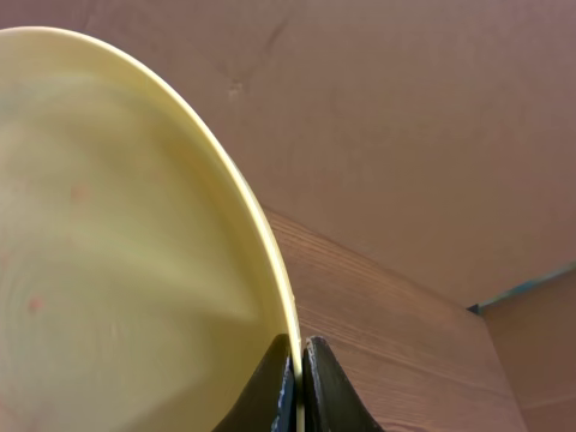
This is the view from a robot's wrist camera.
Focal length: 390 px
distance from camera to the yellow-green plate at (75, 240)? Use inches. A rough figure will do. 5 in
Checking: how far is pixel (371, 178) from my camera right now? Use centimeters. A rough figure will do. 53 cm
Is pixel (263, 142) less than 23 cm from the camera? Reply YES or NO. NO
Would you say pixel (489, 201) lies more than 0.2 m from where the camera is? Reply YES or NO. YES
